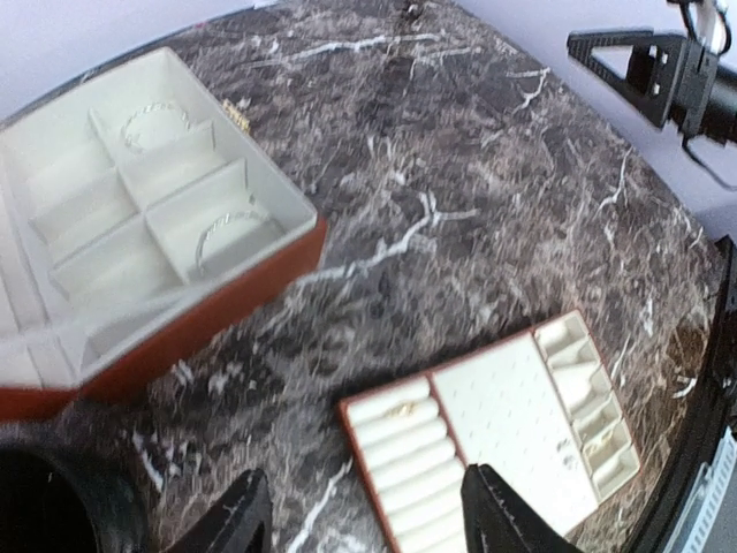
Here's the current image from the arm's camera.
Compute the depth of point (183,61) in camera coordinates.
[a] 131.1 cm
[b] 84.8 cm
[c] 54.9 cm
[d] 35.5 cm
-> d
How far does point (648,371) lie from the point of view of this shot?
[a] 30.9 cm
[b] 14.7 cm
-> a
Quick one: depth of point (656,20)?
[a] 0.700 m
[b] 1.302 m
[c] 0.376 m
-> c
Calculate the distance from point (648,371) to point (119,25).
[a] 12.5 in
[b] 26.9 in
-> b
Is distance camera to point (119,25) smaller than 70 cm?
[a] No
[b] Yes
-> b
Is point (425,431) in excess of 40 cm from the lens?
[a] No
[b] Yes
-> a
